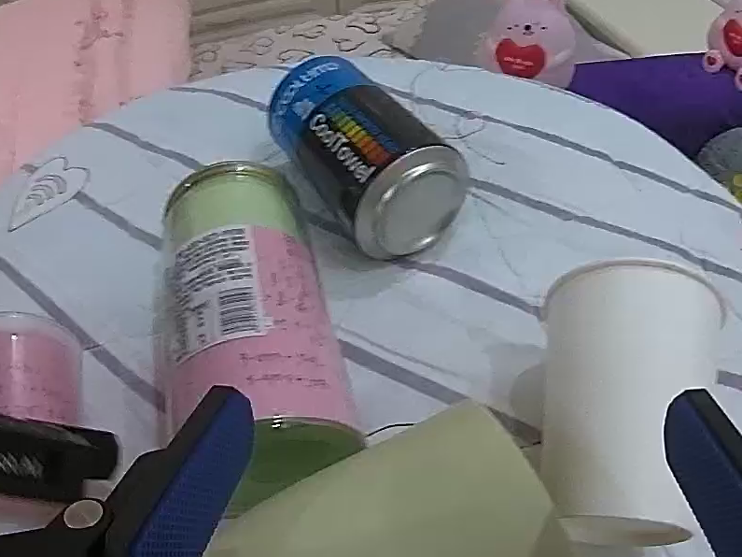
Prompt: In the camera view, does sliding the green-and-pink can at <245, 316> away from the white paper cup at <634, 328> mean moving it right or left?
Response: Left

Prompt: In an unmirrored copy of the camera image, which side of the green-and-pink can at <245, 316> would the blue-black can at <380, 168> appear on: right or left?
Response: Right

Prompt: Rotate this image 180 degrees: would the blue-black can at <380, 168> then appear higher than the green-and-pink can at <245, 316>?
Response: No

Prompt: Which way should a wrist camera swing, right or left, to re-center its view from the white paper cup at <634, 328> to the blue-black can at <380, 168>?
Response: Left

